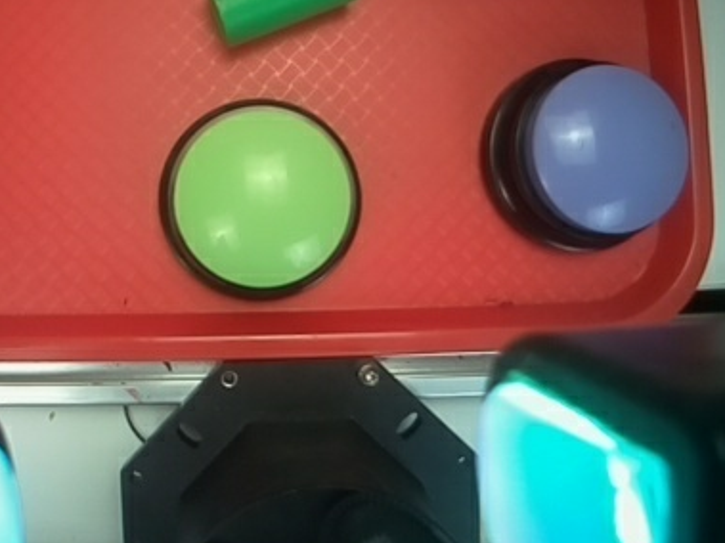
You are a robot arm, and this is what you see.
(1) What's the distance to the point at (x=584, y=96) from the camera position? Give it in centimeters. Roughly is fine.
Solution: 27
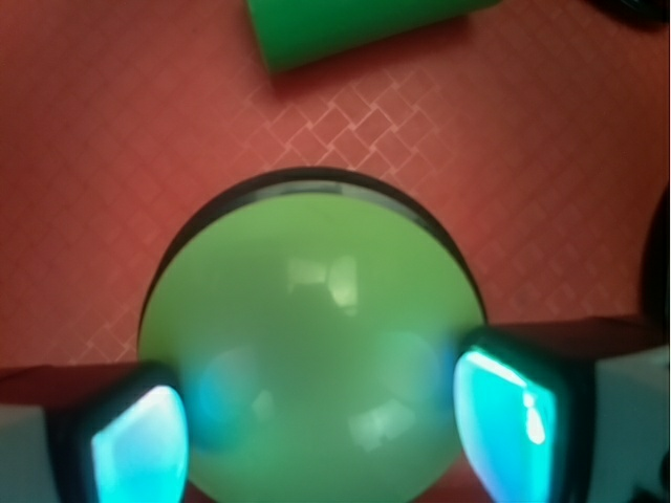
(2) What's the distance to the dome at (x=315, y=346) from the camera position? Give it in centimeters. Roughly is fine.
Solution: 7
